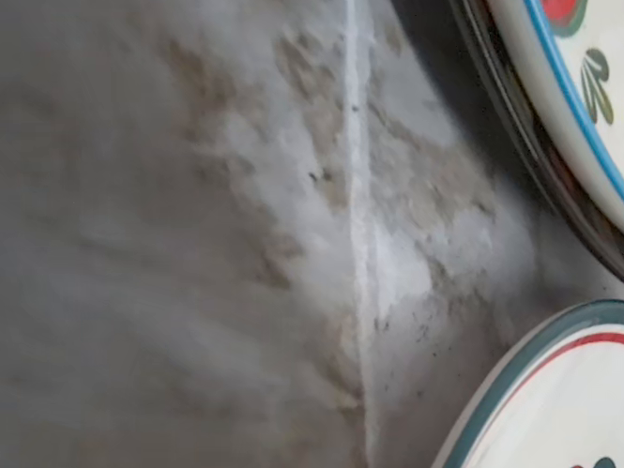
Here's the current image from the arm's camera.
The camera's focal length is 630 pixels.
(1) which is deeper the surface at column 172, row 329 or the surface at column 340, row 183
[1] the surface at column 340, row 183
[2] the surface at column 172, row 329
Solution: [1]
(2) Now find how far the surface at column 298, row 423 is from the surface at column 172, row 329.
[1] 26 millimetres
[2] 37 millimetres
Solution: [1]
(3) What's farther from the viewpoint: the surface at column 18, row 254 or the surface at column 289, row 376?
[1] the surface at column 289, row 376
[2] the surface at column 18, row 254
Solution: [1]
